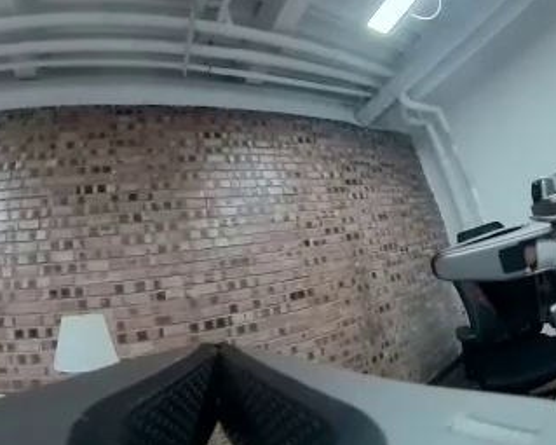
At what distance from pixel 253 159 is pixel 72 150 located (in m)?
1.150

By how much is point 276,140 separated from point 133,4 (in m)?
1.416

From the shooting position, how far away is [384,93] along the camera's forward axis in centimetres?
226.3

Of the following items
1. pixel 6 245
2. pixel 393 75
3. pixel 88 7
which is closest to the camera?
pixel 6 245

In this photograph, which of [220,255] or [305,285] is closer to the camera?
[220,255]

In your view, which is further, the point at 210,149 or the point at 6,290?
the point at 210,149

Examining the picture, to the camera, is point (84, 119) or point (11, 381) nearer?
point (11, 381)

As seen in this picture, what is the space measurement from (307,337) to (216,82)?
1898mm

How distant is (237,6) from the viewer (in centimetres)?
161.0

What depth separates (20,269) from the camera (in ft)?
2.881

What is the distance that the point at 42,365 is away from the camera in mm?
817

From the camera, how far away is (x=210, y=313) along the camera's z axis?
129.9 cm

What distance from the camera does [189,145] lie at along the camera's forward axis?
1548 mm

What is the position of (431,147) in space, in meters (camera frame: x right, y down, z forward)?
(1.763, -0.821, 2.860)

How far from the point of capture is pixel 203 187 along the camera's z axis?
59.23 inches

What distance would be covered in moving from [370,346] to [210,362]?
1948 mm

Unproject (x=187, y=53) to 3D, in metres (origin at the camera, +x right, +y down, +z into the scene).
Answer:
(-0.509, -1.041, 1.365)

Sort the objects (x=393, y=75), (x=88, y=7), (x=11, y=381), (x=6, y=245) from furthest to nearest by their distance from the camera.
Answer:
1. (x=393, y=75)
2. (x=88, y=7)
3. (x=6, y=245)
4. (x=11, y=381)

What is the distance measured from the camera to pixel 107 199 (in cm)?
120.2

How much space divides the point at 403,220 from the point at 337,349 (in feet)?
4.309

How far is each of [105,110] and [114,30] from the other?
64.8cm

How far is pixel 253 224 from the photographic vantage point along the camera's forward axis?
159.3cm

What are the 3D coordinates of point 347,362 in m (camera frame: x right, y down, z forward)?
(0.473, 0.886, 1.620)
